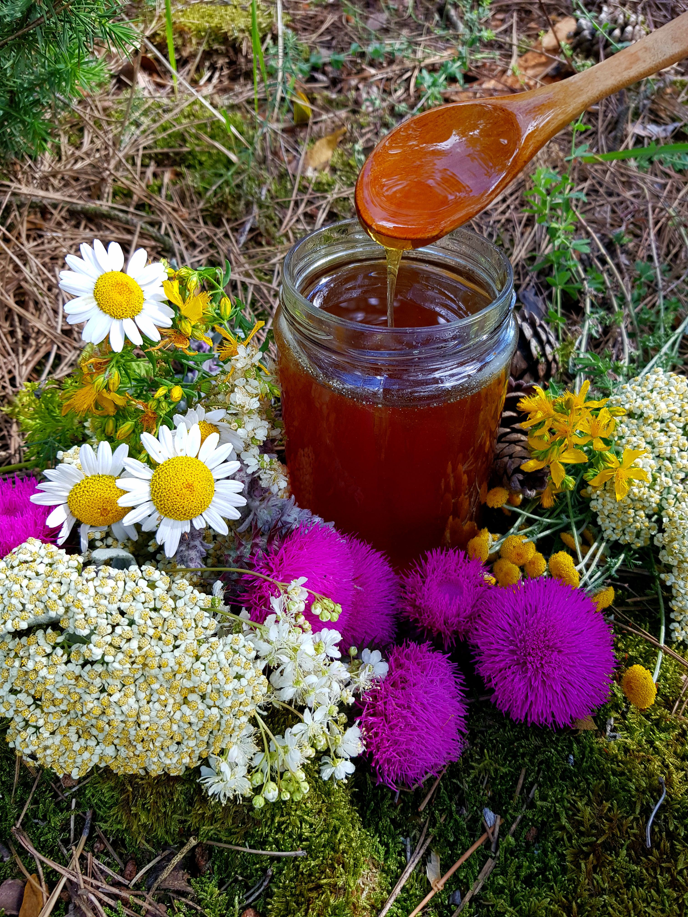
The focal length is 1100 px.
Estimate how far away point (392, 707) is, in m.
0.347
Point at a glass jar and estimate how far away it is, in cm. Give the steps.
Location: (393, 399)
Opposite edges: (354, 220), (401, 564)
Span in the image = sqrt((401 - 354)^2 + (564 - 220)^2) = 347 px
Physical span: about 11.9 cm
Depth = focal length * physical span / span in the image = 1100 * 11.9 / 347 = 37.7 cm
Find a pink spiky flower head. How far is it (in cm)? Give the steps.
Location: (544, 652)
Opposite edges: (502, 588), (584, 716)
Span in the image = sqrt((584 - 502)^2 + (716 - 588)^2) = 152 px
Physical span: about 5.0 cm
Depth = focal length * physical span / span in the image = 1100 * 5.0 / 152 = 36.2 cm
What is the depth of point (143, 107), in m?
0.533
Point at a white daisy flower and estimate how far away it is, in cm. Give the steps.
Location: (182, 485)
Opposite edges: (124, 519), (231, 451)
Span in the image = sqrt((231 - 124)^2 + (519 - 451)^2) = 127 px
Physical span: about 3.8 cm
Depth = focal length * physical span / span in the image = 1100 * 3.8 / 127 = 32.9 cm
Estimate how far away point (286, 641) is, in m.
0.323
